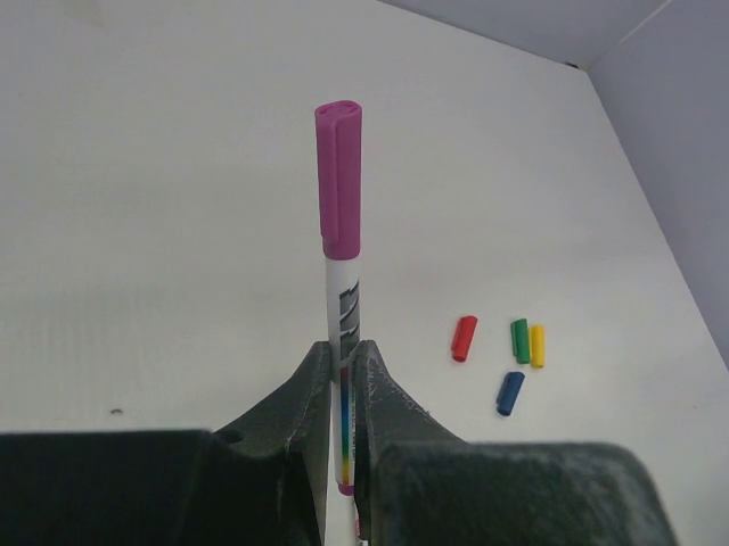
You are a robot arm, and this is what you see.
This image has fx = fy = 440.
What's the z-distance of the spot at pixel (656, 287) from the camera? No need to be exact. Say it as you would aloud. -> fifty-nine centimetres
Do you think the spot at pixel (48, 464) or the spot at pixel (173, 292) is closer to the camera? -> the spot at pixel (48, 464)
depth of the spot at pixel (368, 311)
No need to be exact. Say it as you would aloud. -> thirty-three centimetres
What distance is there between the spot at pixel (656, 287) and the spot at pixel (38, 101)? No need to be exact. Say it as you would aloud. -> sixty-eight centimetres
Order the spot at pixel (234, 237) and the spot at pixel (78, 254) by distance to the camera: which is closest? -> the spot at pixel (78, 254)
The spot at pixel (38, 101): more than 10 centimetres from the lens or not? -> yes
